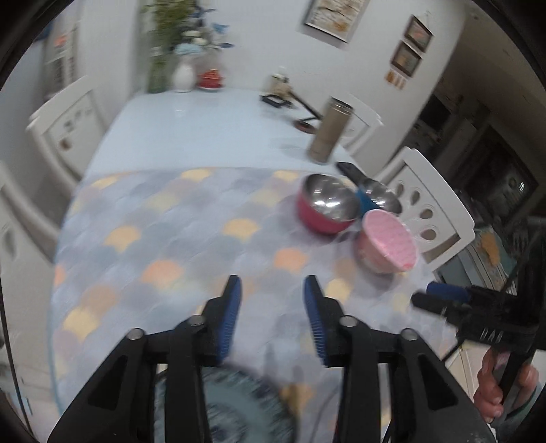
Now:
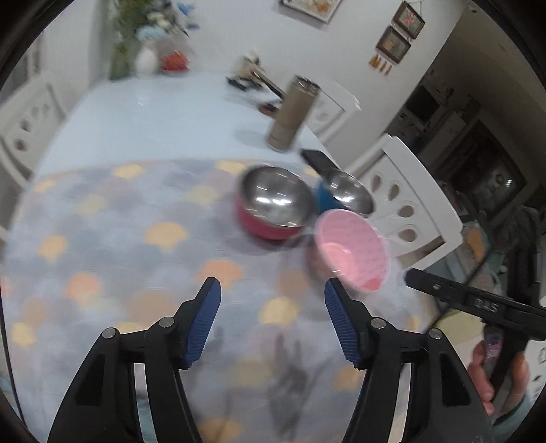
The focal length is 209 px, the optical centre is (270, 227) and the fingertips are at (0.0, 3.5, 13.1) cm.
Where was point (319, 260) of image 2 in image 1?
[364, 250]
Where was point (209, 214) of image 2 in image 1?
[274, 212]
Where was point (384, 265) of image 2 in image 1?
[414, 254]
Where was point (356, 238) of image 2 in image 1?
[389, 233]
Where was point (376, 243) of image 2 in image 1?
[405, 237]
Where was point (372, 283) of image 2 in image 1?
[405, 267]
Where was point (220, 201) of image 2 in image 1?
[282, 202]
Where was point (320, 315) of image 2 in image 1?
[367, 294]
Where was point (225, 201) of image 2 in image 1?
[286, 202]
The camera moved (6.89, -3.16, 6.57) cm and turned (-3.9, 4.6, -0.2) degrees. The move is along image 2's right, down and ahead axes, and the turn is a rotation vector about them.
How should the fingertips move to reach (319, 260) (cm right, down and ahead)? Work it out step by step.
Same point in image 1: (364, 250)
Lens distortion: too large to triangulate
Depth ≈ 26.5 cm
Right of the camera ≈ 6.3 cm
Down from the camera ≈ 4.4 cm
From the fingertips = (right, down, depth) - fingertips = (6.3, 4.4, 26.5) - (0.0, 3.5, 13.1) = (6.3, 0.9, 13.4) cm
Between the fingers? no
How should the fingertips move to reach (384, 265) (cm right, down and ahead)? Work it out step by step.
Same point in image 1: (414, 254)
Lens distortion: significant, but it mostly cancels in the depth
Corrected for the turn = (414, 254) rotated by (3.9, -4.6, 0.2) degrees = (390, 239)
Parallax in y = 239 - 265 = -26 px
Pixels from centre = 239 - 227 = 12 px
Depth = (focal length * move down - pixels from centre * move ahead) / parallax = (209 * (-3.16) - 12 * 6.57) / (-26) = (-660.44 - 78.84) / (-26) = -739.28 / (-26) = 28.4 cm
Right of the camera ≈ 17.6 cm
Down from the camera ≈ 5.9 cm
From the fingertips = (right, down, depth) - fingertips = (17.6, 5.9, 28.4) - (0.0, 3.5, 13.1) = (17.6, 2.4, 15.3) cm
Between the fingers? no
